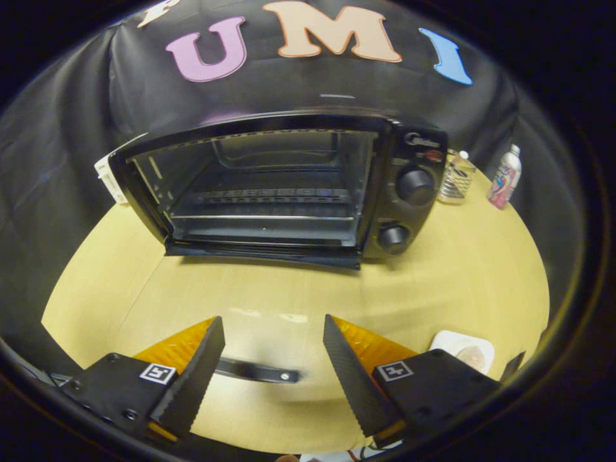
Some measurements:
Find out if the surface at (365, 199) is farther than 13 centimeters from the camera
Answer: yes
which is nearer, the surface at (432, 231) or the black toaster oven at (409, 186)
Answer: black toaster oven at (409, 186)
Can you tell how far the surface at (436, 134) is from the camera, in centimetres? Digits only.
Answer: 12.9
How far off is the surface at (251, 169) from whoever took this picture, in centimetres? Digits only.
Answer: 38.5
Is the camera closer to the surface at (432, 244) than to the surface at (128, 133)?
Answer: yes
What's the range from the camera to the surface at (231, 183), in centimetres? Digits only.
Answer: 34.7
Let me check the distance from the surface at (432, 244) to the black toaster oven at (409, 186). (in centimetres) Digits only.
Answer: 19.1
